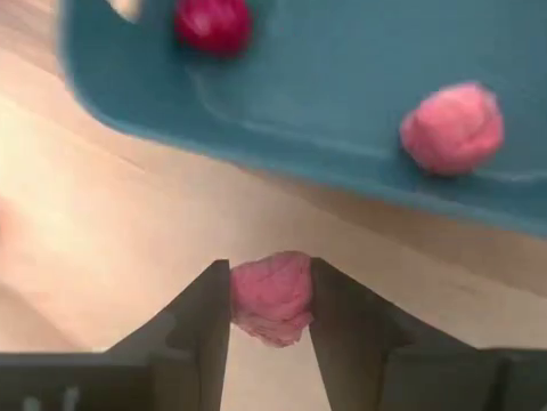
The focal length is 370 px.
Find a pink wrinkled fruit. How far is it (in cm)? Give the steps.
Pixel: (451, 129)
Opposite edges: (430, 96), (480, 163)
Size in the image = √((480 - 430)² + (163 - 96)²) = 84 px
Actual size ≈ 2.5 cm
Depth = focal length × actual size / size in the image = 370 × 2.5 / 84 = 11.0 cm
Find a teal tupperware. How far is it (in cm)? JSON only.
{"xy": [295, 109], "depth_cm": 13.9}
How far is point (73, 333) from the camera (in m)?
0.185
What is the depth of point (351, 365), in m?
0.073
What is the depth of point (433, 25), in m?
0.122
